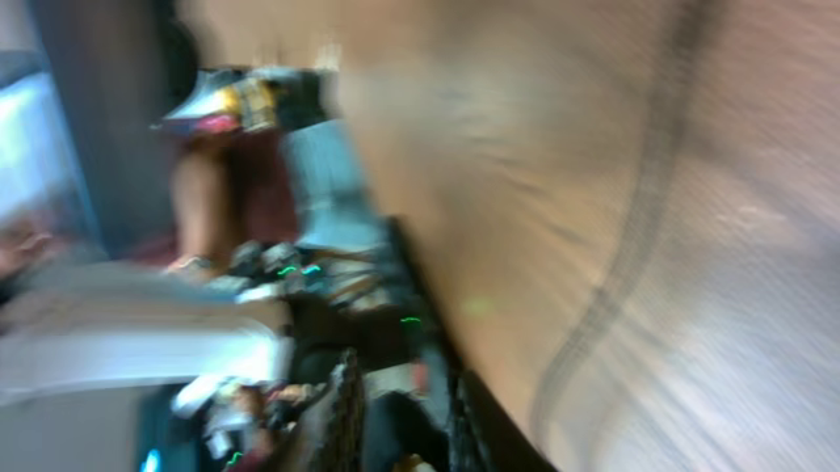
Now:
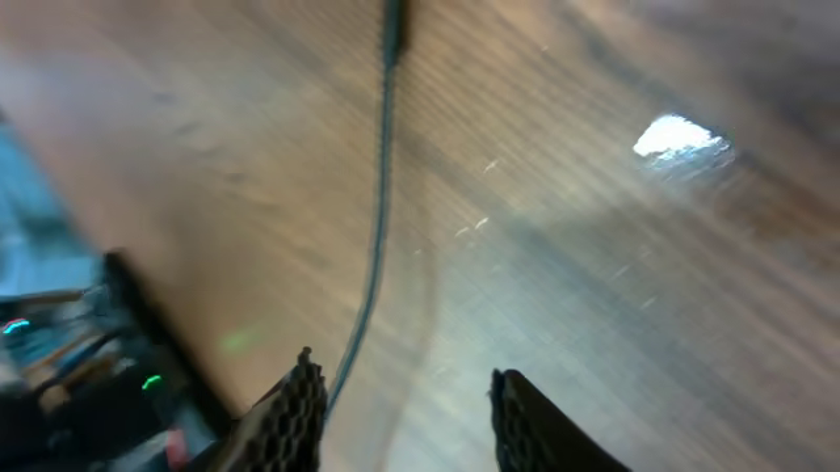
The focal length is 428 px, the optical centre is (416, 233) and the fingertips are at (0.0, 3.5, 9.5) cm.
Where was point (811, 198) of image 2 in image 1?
out of view
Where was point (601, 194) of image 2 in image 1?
out of view
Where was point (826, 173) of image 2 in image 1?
out of view
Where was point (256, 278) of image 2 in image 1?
[509, 249]
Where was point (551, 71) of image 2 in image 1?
out of view
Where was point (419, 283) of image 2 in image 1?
[680, 276]
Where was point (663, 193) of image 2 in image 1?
out of view
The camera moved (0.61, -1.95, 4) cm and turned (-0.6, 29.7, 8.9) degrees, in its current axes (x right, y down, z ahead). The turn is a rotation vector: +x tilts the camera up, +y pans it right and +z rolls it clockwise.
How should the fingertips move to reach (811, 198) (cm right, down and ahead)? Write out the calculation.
Same point in image 1: out of view, so can't triangulate
Depth: about 11.1 cm
Right of the camera: about 10.4 cm
Down from the camera: about -0.9 cm
Offset = (right, down, depth) - fingertips = (10.4, -0.9, 11.1) - (0.0, 3.5, 9.5) = (10.4, -4.4, 1.6) cm
Is that point where the fingertips would close? no
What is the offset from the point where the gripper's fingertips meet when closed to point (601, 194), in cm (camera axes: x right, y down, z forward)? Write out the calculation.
Same point in image 1: out of view, so can't triangulate
Depth: about 14.1 cm
Right of the camera = (x - centre x) * depth / focal length = (601 - 416) * 14.1 / 428 = 6.1 cm
Down from the camera = (y - centre y) * depth / focal length = (194 - 233) * 14.1 / 428 = -1.3 cm
Offset = (right, down, depth) - fingertips = (6.1, -1.3, 14.1) - (0.0, 3.5, 9.5) = (6.1, -4.8, 4.6) cm
Is that point where the fingertips would close? no
